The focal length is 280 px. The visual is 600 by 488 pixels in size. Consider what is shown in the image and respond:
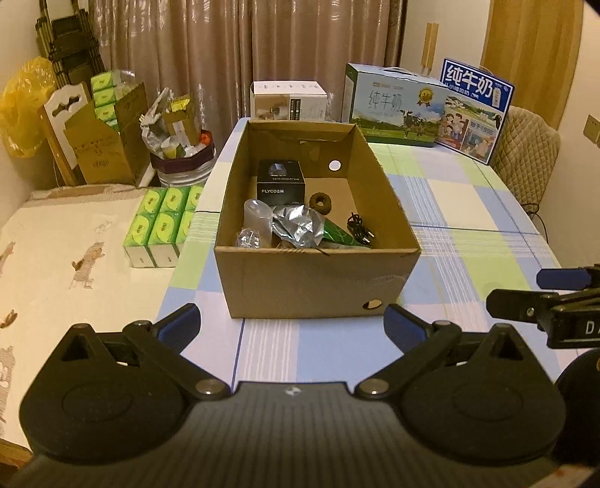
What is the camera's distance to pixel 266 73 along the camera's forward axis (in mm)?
1420

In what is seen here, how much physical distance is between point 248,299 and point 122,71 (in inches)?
56.27

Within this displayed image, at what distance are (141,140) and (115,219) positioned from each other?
1.510ft

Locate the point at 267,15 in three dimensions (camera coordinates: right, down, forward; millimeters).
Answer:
(-139, -1222, 1167)

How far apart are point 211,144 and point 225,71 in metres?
0.609

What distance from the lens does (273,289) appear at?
304mm

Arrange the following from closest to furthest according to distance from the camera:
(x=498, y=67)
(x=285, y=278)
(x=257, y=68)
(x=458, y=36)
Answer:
(x=285, y=278), (x=498, y=67), (x=458, y=36), (x=257, y=68)

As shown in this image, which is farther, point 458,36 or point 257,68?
point 257,68

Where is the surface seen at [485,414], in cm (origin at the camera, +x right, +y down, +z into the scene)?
(4.2, 3.9, 4.1)

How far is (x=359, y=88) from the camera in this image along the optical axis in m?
0.620

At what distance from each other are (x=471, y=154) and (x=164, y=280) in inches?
39.07

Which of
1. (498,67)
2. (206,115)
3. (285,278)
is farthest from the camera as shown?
(206,115)

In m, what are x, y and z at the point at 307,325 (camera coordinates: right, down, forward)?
(0.018, 0.112, 0.349)

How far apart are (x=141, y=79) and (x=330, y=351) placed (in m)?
1.847

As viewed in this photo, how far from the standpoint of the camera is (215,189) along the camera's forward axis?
55.2 cm

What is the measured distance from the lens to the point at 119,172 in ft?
3.325

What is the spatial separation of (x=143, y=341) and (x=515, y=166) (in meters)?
1.171

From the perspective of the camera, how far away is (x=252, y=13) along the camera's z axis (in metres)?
1.125

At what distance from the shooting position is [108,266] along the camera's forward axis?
0.731 meters

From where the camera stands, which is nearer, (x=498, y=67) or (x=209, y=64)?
(x=498, y=67)

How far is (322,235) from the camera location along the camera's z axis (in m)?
0.346

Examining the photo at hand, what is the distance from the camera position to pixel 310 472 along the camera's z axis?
0.036m

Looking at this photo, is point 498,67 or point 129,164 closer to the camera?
point 498,67
